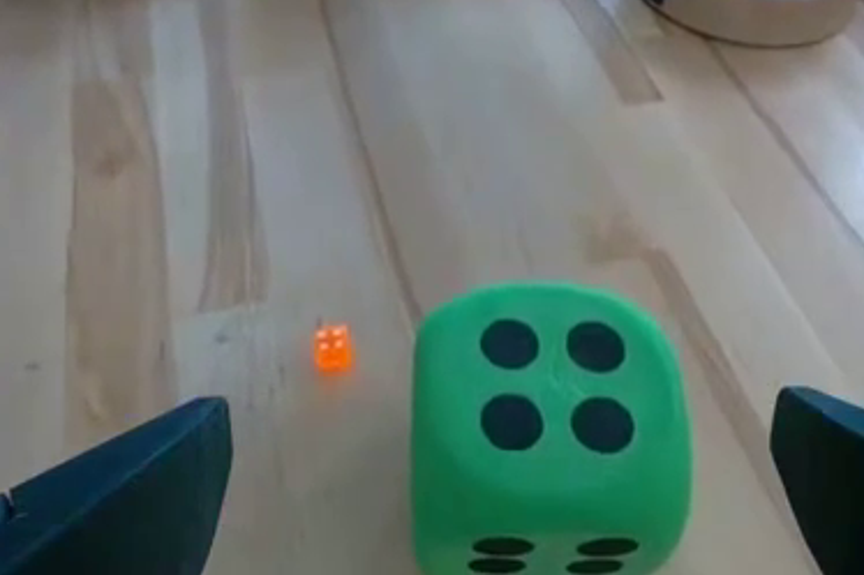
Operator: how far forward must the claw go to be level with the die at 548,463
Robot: Close to 7.7 cm.
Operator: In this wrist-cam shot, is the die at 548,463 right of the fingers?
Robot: yep
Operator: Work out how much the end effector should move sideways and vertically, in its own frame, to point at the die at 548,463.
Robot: Move the gripper 1.6 cm right and 5.3 cm down.
